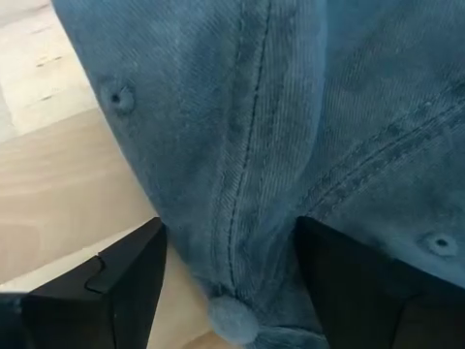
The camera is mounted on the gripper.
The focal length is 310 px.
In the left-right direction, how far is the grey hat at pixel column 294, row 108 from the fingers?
Roughly 1.6 cm to the right.
